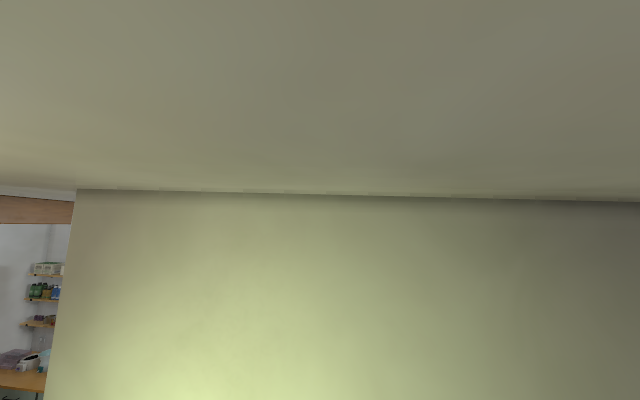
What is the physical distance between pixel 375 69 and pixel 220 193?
1.850ft

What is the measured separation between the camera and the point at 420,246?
53.4cm

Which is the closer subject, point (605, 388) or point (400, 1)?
point (400, 1)

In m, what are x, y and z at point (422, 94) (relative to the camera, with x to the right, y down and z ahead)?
(0.060, -0.062, 0.132)

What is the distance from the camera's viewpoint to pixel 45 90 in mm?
142

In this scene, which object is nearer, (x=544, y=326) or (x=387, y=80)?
(x=387, y=80)

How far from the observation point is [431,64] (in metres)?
0.108

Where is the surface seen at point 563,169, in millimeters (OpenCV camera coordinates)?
(295, -37, 273)

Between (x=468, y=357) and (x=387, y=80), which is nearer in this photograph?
(x=387, y=80)

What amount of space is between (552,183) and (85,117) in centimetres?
57.6

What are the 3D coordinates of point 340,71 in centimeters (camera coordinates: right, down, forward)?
(1.0, -6.5, 11.5)

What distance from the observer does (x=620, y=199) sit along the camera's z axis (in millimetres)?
479

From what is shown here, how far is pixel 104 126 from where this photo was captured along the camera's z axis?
195 millimetres

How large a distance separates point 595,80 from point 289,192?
494 millimetres

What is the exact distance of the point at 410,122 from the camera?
0.548 feet

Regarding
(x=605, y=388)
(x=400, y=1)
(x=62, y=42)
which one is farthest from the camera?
(x=605, y=388)

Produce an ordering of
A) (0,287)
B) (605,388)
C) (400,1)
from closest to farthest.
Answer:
(400,1) < (605,388) < (0,287)

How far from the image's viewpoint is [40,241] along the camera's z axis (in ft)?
9.180

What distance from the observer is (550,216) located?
0.516 meters

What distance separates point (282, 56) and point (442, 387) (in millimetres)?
682

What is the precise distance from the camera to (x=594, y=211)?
1.672ft

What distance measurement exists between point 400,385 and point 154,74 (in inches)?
26.44

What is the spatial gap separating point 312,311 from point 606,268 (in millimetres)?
658
